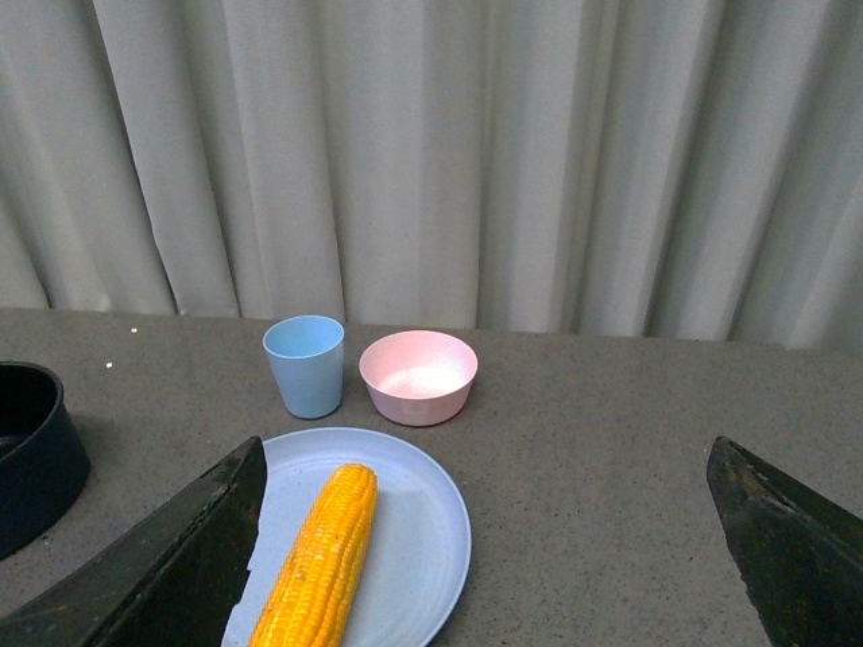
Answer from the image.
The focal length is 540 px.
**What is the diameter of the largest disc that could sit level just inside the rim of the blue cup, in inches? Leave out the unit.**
2.8

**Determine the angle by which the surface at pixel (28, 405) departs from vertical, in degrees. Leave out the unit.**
8

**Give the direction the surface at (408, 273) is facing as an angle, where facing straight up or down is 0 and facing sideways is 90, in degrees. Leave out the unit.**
85

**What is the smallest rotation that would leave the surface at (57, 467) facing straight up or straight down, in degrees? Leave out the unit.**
85

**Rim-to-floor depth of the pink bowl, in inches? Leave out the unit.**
1.7

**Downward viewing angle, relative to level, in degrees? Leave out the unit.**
30

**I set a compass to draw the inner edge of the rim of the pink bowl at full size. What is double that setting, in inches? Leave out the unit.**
4.4

